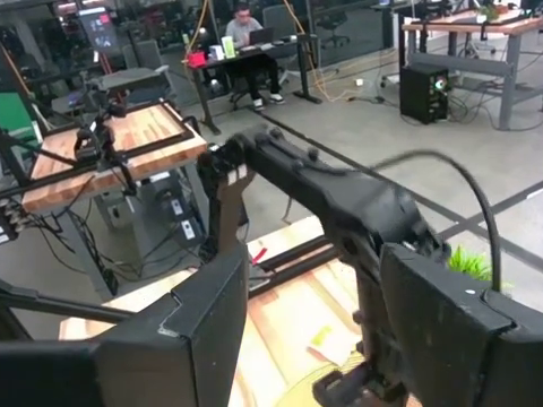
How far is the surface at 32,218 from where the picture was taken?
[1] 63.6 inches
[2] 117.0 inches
[1]
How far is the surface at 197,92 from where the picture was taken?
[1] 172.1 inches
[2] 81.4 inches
[1]
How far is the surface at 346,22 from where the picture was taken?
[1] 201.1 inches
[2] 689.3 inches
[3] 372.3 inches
[1]
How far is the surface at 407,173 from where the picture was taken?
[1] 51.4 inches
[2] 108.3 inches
[2]
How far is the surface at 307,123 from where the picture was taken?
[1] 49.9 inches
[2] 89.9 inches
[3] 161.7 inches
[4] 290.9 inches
[3]
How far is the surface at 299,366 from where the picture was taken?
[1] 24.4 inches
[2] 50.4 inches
[1]
